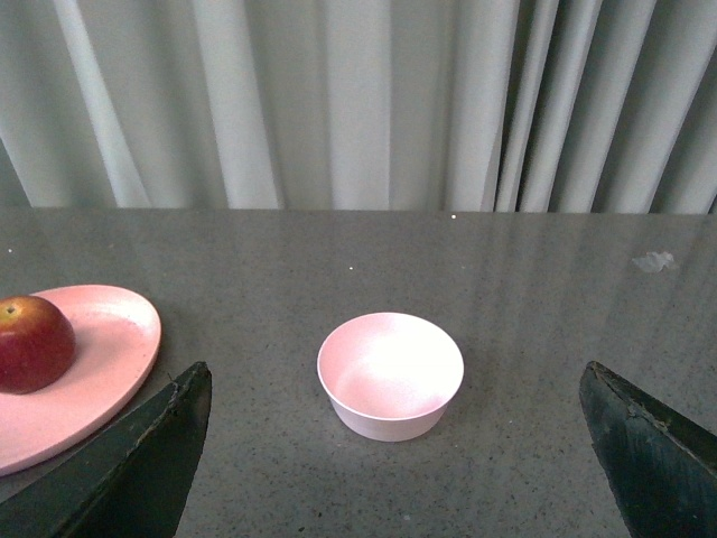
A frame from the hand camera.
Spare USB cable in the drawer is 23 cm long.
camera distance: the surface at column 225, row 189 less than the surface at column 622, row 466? nope
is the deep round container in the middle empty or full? Empty
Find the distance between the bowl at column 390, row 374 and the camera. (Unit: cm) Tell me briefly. Its depth is about 42.3 cm.
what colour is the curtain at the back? The curtain is light grey.
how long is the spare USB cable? The spare USB cable is 23 cm long.
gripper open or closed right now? The gripper is open.
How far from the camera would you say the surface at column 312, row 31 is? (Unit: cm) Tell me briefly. Looks like 59.4 cm.
